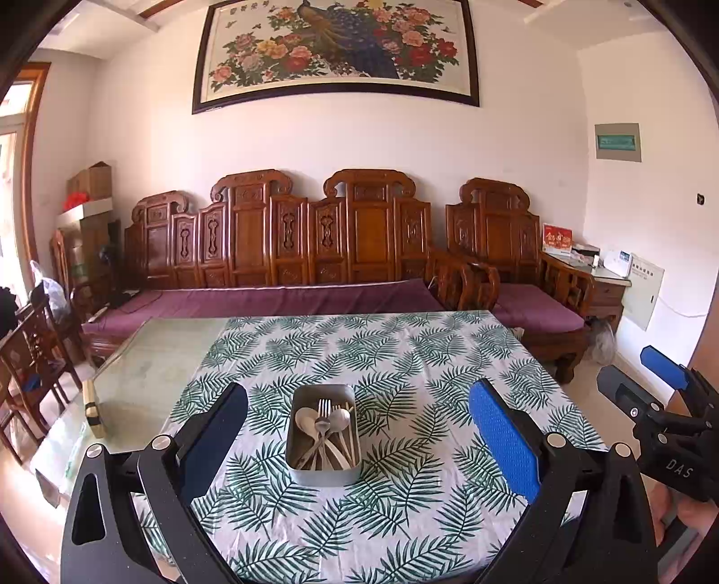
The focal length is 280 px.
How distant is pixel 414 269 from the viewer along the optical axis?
5.055 ft

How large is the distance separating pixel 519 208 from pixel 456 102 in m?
0.776

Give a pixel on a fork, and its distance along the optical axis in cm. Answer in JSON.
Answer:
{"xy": [323, 416], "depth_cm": 49.6}

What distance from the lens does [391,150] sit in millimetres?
1391

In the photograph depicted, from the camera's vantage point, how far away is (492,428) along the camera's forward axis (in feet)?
0.290

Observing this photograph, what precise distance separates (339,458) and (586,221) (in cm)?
230.2

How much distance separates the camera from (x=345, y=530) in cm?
30.4

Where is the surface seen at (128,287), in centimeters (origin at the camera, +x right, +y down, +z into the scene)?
(-161.3, -12.7, 143.1)

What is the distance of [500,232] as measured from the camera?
150.8cm

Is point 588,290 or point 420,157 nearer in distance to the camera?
point 588,290

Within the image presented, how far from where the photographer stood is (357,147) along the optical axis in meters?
1.378

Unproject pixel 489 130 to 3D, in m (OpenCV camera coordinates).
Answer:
(0.811, -1.093, 1.323)

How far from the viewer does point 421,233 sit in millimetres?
1503

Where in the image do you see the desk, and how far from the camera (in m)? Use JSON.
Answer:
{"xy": [148, 360], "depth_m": 0.650}

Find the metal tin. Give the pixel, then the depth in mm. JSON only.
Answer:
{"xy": [323, 475], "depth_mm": 358}

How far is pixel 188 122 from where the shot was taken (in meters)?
1.209

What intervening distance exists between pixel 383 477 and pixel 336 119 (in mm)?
1627

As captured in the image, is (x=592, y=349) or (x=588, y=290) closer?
(x=588, y=290)

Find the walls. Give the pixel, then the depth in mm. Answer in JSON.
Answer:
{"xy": [360, 144], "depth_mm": 1371}

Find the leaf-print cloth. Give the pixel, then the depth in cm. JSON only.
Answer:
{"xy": [405, 360], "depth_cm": 70.2}

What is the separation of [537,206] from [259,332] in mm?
1834
